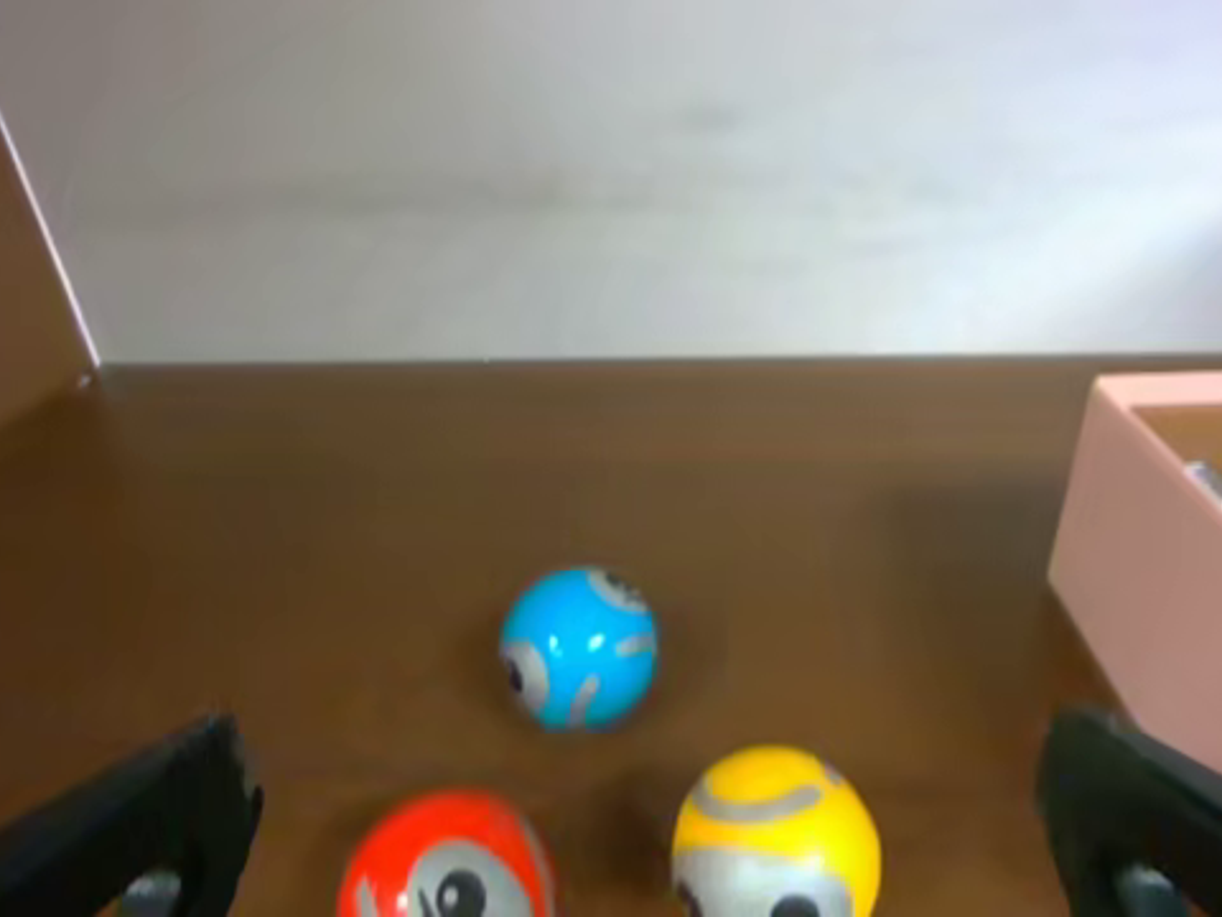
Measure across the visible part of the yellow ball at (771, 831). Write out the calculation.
True span ≈ 5.5 cm
Opposite edges: (675, 831), (874, 831)
Span in the image = 874 - 675 = 199 px
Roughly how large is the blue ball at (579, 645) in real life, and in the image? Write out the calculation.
True span ≈ 5.7 cm
Opposite edges: (579, 569), (579, 727)
Span in the image = 727 - 569 = 158 px
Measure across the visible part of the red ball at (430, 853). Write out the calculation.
True span ≈ 4.9 cm
Opposite edges: (357, 853), (543, 853)
Span in the image = 543 - 357 = 186 px
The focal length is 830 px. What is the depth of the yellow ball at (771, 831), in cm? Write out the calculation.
Depth = focal length · true span / span in the image = 830 · 5.5 / 199 = 22.9 cm
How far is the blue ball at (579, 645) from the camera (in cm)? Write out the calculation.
Depth = focal length · true span / span in the image = 830 · 5.7 / 158 = 29.9 cm
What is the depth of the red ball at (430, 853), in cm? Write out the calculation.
Depth = focal length · true span / span in the image = 830 · 4.9 / 186 = 21.9 cm
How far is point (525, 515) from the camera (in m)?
0.457
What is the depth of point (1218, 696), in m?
0.251
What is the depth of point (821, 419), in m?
0.538
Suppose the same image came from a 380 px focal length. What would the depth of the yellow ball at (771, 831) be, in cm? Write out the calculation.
Depth = focal length · true span / span in the image = 380 · 5.5 / 199 = 10.5 cm
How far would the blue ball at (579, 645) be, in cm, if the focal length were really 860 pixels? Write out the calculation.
Depth = focal length · true span / span in the image = 860 · 5.7 / 158 = 31.0 cm
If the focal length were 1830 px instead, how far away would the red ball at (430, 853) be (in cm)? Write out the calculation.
Depth = focal length · true span / span in the image = 1830 · 4.9 / 186 = 48.2 cm
